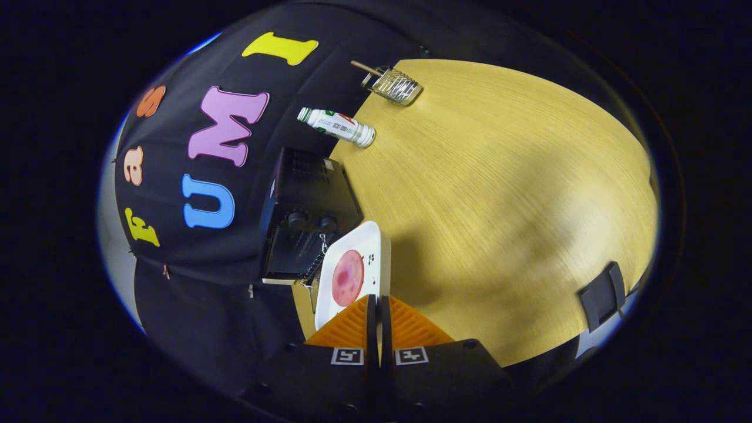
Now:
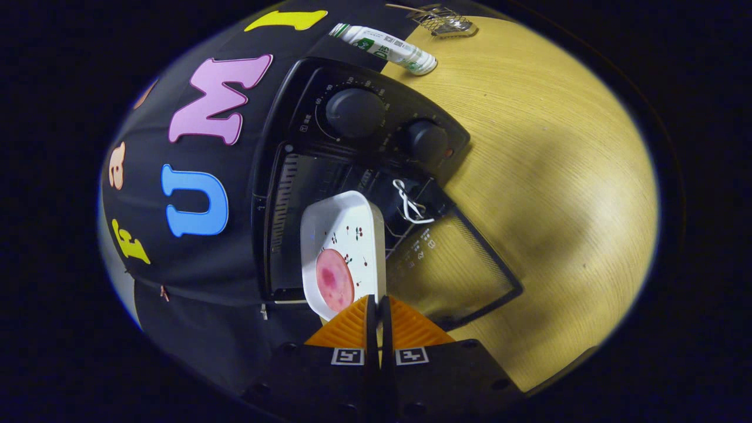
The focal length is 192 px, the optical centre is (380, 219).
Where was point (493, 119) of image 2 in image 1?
[487, 228]
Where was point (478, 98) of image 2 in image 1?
[484, 206]
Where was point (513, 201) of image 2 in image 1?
[479, 285]
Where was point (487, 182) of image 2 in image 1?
[468, 270]
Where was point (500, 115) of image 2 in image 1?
[493, 227]
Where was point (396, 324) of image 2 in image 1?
on the gripper
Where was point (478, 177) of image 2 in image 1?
[464, 265]
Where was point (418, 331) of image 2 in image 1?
on the gripper
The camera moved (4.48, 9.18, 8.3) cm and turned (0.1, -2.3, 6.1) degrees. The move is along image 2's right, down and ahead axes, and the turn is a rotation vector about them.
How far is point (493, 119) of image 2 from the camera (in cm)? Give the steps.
Match in image 1: (487, 228)
Lens distortion: too large to triangulate
Depth by eye: about 11.6 cm
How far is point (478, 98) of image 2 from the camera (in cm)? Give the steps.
Match in image 1: (484, 206)
Lens distortion: too large to triangulate
Depth by eye: about 12.2 cm
